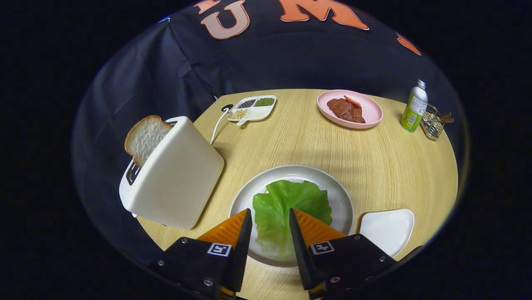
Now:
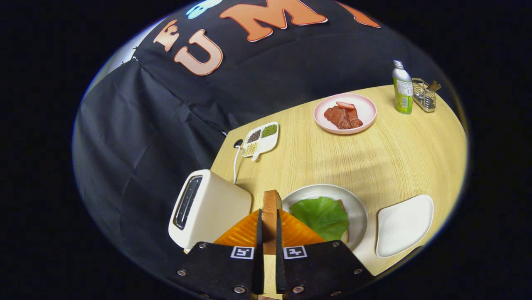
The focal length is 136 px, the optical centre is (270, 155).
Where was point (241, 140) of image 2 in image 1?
[231, 105]
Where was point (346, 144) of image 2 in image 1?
[342, 136]
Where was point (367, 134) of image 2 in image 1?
[366, 134]
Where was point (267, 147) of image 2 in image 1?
[257, 116]
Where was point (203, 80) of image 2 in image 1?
[217, 43]
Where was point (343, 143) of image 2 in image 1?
[339, 134]
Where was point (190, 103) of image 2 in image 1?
[193, 62]
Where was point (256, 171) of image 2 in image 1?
[237, 138]
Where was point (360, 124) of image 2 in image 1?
[363, 122]
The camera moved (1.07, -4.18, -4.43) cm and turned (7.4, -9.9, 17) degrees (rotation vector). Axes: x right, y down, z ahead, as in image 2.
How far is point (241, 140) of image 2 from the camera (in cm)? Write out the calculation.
In image 1: (231, 105)
Lens distortion: too large to triangulate
Depth by eye ≈ 61.7 cm
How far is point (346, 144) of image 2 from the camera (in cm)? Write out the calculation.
In image 1: (342, 136)
Lens distortion: too large to triangulate
Depth by eye ≈ 31.3 cm
